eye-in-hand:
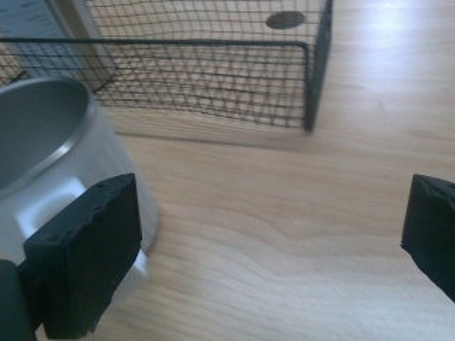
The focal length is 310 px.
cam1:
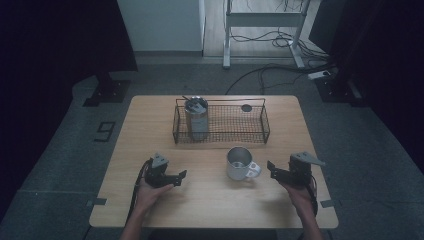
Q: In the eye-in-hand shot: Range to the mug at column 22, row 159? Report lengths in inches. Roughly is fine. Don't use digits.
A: seven inches
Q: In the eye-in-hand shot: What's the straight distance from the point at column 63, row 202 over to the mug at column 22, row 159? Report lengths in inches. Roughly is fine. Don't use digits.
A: three inches
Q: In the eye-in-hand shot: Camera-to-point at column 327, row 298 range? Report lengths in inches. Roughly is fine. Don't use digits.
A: seven inches
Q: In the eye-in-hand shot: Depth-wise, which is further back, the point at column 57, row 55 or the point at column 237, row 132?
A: the point at column 57, row 55
